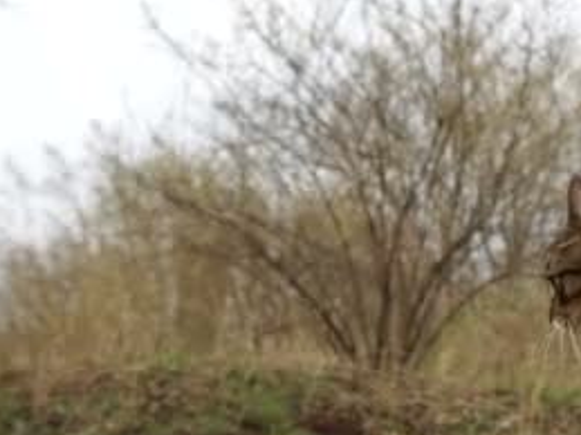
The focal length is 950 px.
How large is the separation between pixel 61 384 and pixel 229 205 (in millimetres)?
2966

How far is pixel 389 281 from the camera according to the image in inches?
331

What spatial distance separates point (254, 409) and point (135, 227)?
4257 millimetres

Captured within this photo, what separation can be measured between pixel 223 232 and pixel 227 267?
407 mm

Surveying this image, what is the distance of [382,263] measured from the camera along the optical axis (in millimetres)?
8431

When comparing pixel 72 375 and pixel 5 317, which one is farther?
pixel 5 317

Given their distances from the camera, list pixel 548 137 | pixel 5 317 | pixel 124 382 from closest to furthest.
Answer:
pixel 124 382 < pixel 5 317 < pixel 548 137

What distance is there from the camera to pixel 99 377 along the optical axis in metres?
6.24

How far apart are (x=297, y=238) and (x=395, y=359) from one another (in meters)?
1.43

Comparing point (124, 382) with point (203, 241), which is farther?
point (203, 241)

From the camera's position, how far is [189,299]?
352 inches

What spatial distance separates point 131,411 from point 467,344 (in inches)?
163

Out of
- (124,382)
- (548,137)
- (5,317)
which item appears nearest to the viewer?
(124,382)

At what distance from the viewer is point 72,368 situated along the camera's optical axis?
21.1ft

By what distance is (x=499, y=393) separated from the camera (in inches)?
268

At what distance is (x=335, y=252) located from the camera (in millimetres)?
8523

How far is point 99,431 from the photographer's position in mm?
5279

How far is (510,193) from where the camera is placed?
8814 millimetres

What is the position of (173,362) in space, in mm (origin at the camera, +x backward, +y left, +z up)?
(-6496, 785, -983)

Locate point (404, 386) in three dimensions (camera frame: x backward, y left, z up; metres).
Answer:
(-6.60, -0.81, -1.19)

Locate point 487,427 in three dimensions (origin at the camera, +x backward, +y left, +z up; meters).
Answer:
(-5.79, -1.23, -1.31)

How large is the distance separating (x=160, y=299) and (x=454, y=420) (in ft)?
11.8

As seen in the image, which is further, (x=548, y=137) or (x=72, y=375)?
(x=548, y=137)
